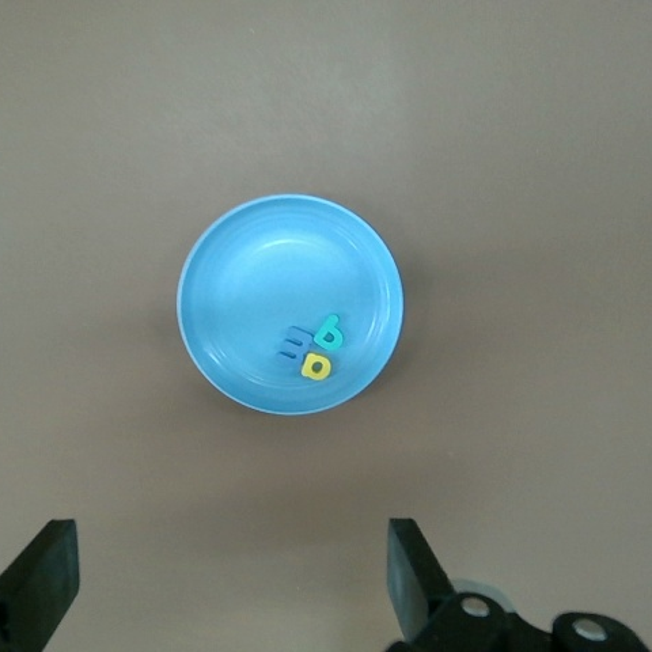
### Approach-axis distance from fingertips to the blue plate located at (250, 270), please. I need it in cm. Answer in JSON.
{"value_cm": 32.1}

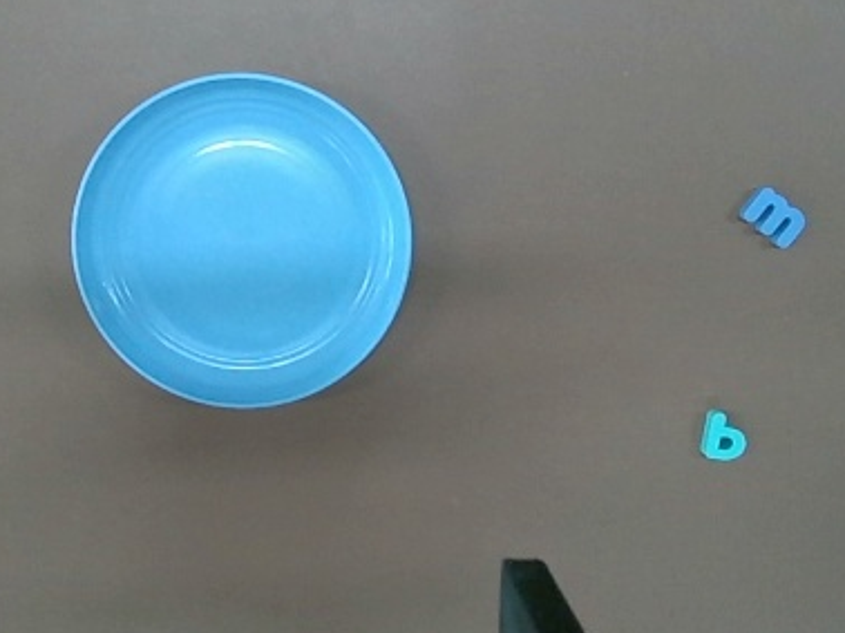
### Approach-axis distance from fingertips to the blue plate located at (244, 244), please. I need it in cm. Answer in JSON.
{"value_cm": 36.4}

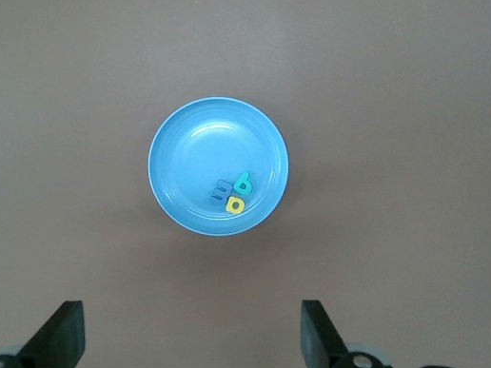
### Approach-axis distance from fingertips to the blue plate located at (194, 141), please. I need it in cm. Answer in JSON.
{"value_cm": 37.7}

